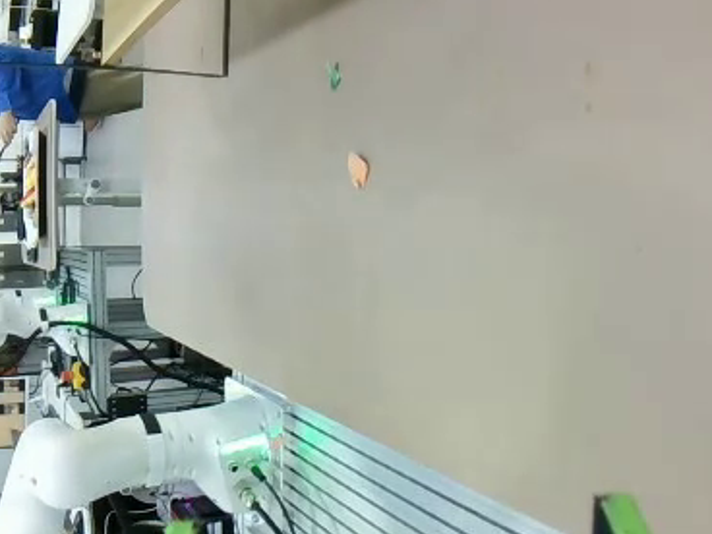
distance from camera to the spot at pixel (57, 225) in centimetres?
Its depth is about 220.8 cm.
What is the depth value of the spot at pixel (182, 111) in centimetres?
100.0 cm, roughly.
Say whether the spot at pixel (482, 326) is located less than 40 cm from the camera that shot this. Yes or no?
No.
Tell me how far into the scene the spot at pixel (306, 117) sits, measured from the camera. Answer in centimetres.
The camera is 69.0 cm from the spot at pixel (306, 117).
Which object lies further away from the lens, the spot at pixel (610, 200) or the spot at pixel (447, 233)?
I'd go with the spot at pixel (447, 233).
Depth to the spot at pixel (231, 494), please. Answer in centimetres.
Roughly 106.7 cm from the viewpoint.
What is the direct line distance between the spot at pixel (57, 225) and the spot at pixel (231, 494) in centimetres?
They're about 148.2 cm apart.
